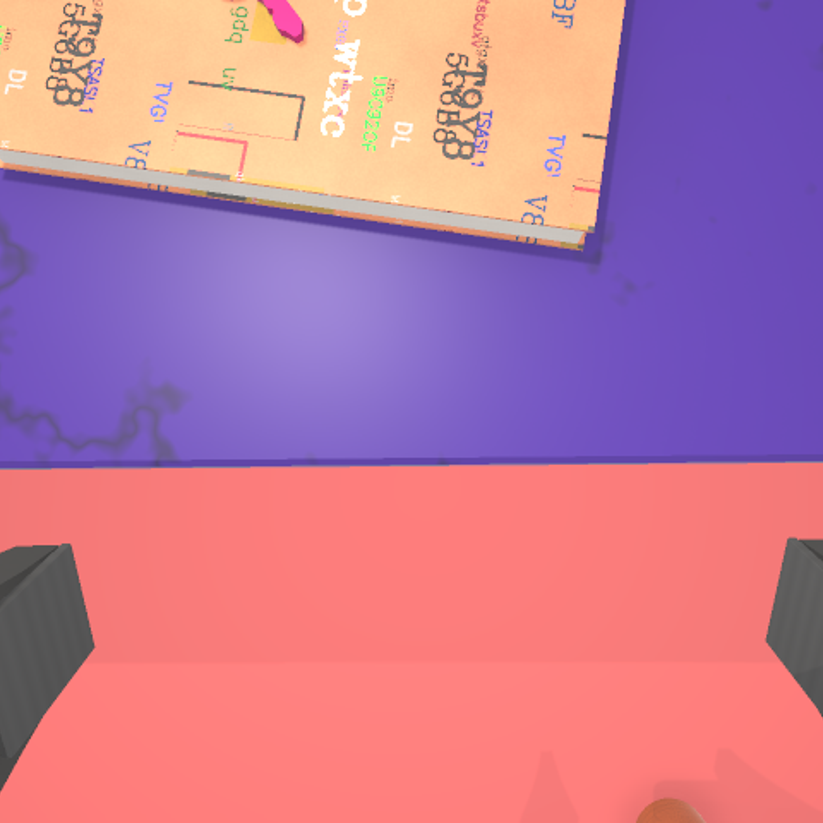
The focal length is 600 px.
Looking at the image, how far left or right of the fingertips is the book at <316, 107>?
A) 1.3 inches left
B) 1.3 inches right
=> A
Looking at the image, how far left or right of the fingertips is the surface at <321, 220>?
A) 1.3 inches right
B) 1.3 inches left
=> B
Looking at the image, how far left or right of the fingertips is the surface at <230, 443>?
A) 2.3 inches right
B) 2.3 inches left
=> B
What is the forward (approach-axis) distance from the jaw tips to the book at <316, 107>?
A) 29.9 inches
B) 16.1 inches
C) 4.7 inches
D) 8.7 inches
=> C
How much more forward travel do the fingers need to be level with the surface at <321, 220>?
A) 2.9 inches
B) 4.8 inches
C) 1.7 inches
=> B
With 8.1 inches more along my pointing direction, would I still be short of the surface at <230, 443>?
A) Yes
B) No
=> B
